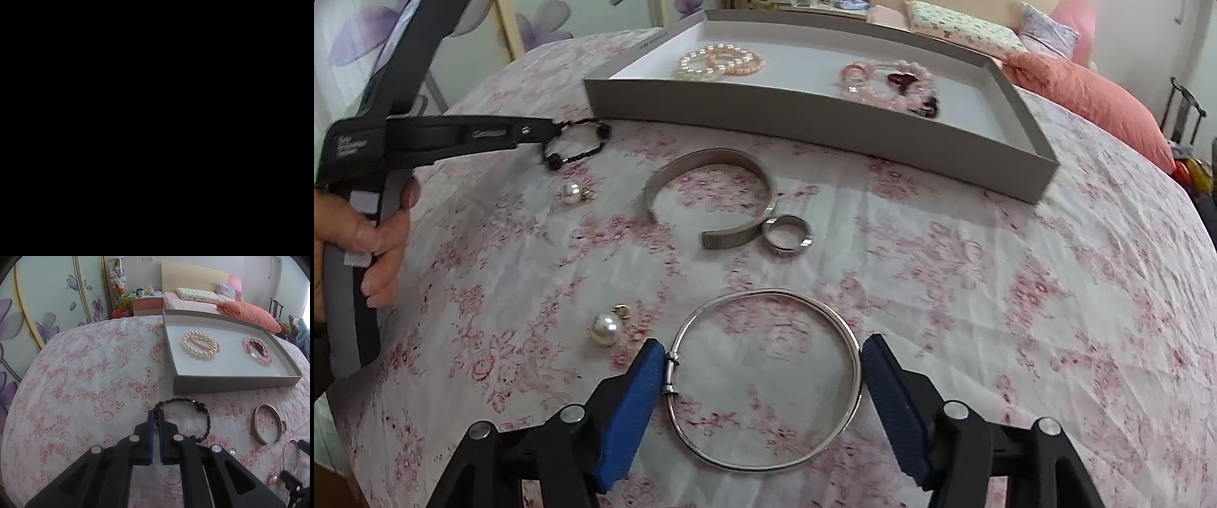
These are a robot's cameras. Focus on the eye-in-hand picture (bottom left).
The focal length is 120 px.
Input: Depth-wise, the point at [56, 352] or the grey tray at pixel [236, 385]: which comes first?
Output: The grey tray at pixel [236, 385]
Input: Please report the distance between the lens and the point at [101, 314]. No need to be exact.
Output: Approx. 1424 mm
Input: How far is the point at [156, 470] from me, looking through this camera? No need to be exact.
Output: Approx. 96 mm
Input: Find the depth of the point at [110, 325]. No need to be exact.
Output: Approx. 278 mm
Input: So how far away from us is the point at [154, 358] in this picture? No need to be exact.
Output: Approx. 191 mm
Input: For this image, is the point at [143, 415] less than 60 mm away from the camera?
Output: No
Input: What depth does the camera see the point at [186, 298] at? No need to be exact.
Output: Approx. 1318 mm
